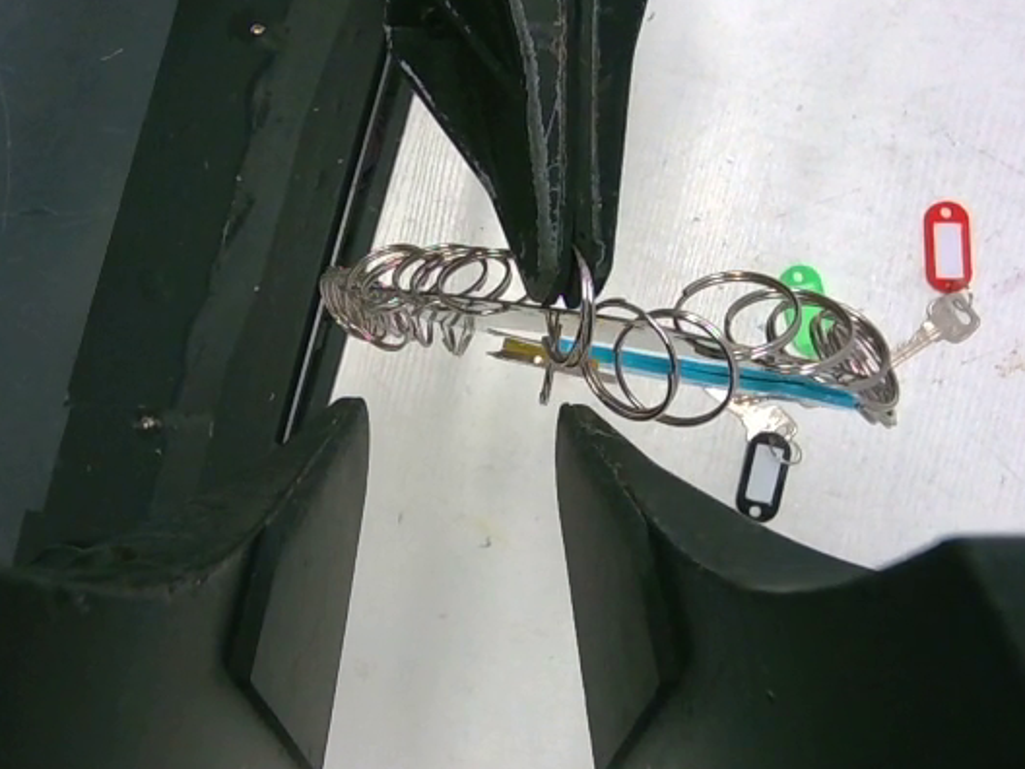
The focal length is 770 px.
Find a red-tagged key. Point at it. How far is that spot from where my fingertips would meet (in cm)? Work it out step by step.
Where the fingertips would meet: at (460, 422), depth ≈ 14.9 cm
Red-tagged key: at (948, 226), depth ≈ 40.4 cm
Ahead = object depth - fingertip depth = 40.4 - 14.9 = 25.5 cm
Right of the fingertips ≈ 25.5 cm
Down from the fingertips ≈ -7.2 cm
Straight-line distance = sqrt(ahead^2 + right^2 + down^2) = sqrt(25.5^2 + 25.5^2 + (-7.2)^2) = 36.8 cm
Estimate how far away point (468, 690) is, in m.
0.414
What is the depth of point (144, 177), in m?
0.461
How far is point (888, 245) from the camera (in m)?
0.408
